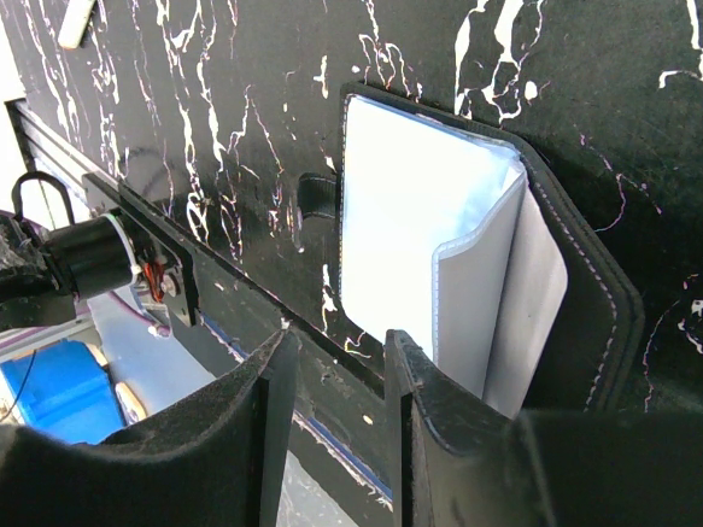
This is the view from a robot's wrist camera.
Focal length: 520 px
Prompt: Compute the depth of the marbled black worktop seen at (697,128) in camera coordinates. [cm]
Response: About 11.9 centimetres.

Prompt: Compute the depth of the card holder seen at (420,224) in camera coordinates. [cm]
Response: About 18.1 centimetres.

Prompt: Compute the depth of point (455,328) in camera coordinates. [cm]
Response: About 17.1 centimetres.

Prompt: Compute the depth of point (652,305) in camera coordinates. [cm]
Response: About 14.1 centimetres.

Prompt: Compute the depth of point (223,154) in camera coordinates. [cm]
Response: About 29.3 centimetres.

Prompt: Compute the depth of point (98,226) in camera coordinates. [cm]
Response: About 43.0 centimetres.

